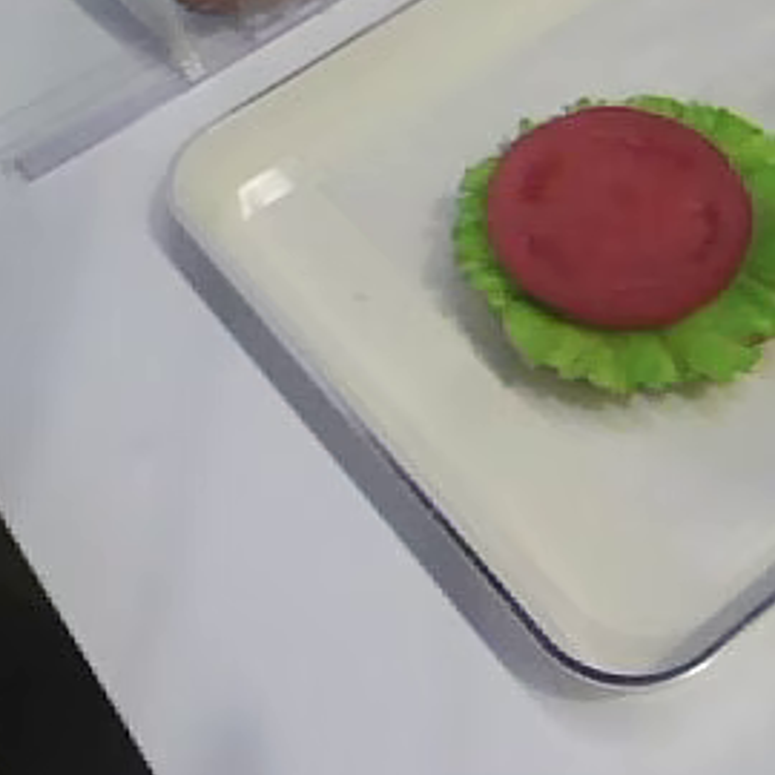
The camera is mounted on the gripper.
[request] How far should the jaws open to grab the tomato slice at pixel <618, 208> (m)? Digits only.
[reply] 0.082
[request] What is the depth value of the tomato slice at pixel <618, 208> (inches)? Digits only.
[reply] 17.0
